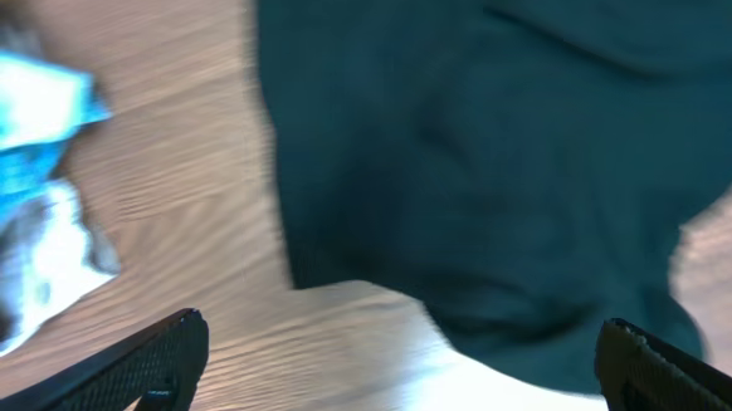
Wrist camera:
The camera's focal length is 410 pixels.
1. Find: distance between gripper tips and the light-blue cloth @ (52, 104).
I estimate 0.328 meters.
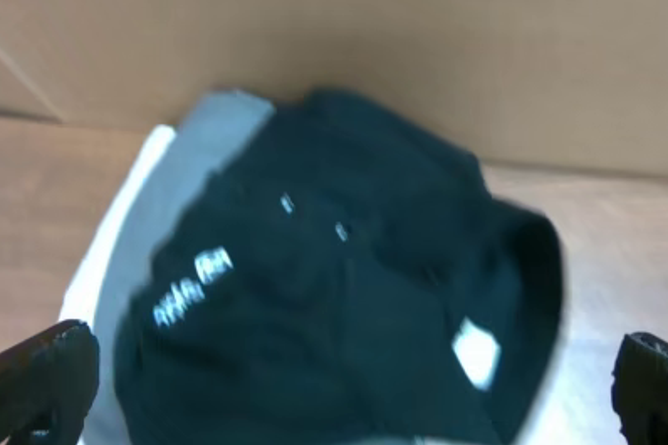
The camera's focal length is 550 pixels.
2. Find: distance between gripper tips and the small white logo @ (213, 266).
I estimate 0.255 meters.
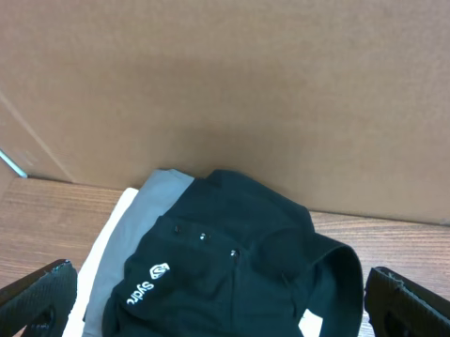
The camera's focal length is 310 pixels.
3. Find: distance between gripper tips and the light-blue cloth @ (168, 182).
I estimate 0.359 meters.
